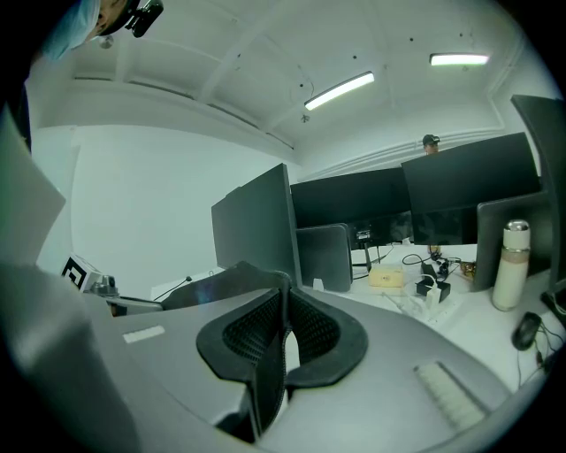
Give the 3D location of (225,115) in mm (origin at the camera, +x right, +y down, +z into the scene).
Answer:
(-1164, -2151, 2079)

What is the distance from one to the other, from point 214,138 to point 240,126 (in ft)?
2.729

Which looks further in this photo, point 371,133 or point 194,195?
point 371,133

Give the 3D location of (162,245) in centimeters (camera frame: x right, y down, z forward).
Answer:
(-133.7, 23.8, 115.5)

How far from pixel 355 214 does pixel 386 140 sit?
2.852 m

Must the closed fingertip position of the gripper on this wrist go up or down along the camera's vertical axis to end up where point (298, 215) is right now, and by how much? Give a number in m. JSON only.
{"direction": "up", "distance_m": 0.094}

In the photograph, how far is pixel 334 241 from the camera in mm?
418

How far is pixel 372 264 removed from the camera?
0.472 m

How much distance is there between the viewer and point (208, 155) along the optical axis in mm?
1734

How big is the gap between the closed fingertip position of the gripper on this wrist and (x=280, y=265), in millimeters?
223

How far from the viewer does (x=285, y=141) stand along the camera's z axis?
11.255ft

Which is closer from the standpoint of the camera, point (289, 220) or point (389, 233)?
point (289, 220)

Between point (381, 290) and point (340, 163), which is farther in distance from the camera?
point (340, 163)

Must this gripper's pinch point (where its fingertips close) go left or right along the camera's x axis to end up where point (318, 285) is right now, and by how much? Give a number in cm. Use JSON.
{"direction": "right", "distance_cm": 13.9}

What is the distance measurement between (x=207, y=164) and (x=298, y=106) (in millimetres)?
2114

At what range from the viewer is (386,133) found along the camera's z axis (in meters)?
2.027

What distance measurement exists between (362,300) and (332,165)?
3164 mm

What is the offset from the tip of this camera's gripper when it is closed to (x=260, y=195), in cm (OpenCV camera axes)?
(-5.8, -13.0, 25.4)

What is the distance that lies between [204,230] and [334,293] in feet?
5.399

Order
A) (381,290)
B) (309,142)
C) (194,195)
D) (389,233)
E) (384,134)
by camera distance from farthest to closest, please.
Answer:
(309,142) → (384,134) → (194,195) → (389,233) → (381,290)

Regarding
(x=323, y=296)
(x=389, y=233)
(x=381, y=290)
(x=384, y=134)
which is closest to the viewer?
(x=323, y=296)

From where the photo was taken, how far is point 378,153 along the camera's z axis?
2.184 meters

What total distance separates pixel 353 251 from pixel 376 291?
19.72 inches

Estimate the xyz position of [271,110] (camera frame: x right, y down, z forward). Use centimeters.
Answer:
(-27.0, -258.3, 247.3)

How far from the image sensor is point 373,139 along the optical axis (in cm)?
223.5

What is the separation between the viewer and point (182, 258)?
1297 millimetres

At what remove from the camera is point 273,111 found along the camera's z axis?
2.504 m
